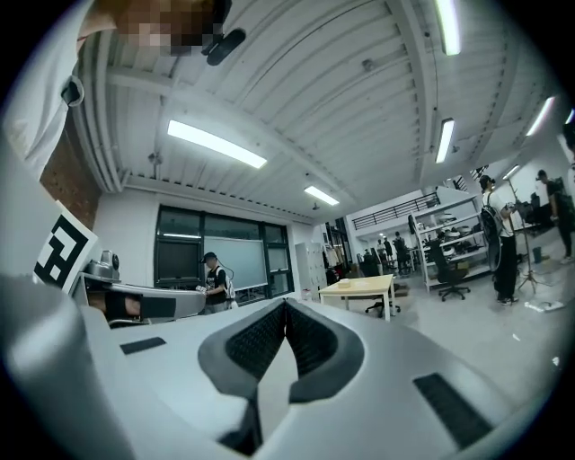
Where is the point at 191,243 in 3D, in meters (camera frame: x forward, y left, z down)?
(2.531, 2.013, 0.234)

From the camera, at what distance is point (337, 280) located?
4.937 meters

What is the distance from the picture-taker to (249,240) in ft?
11.417

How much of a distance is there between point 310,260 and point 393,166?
310.9 centimetres

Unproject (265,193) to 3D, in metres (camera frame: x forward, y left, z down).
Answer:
(3.014, 0.495, -0.896)

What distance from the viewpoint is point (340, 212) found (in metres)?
4.355

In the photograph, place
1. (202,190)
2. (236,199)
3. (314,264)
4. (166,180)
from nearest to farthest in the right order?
(166,180) < (202,190) < (236,199) < (314,264)

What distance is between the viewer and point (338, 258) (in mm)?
5157

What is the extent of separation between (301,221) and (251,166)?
9.266ft

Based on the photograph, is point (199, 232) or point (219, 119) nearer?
point (219, 119)

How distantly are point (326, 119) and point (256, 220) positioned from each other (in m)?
2.990

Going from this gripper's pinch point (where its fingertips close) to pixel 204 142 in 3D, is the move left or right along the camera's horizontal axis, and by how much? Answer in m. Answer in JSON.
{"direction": "left", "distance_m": 0.854}

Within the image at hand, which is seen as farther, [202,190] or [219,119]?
[202,190]

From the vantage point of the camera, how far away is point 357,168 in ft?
7.801

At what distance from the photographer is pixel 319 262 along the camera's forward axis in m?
4.115

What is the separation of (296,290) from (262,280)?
1.125 m

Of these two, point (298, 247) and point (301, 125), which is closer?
point (301, 125)

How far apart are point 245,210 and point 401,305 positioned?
3.953m

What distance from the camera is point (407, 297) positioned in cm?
225.5

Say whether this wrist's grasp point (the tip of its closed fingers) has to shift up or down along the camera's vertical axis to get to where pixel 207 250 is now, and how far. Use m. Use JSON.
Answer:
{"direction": "down", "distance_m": 0.320}

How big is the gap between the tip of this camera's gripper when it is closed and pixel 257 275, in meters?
3.520

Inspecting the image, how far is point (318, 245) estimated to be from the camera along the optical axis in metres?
4.315

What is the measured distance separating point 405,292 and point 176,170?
17.554 feet

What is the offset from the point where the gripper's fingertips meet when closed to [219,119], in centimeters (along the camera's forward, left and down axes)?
(109.4, 77.0, -136.5)

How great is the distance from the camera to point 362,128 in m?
1.492

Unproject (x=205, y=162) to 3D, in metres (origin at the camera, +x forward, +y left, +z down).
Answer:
(1.787, 1.269, -1.098)

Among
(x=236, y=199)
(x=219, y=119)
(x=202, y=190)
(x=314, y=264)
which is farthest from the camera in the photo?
(x=314, y=264)
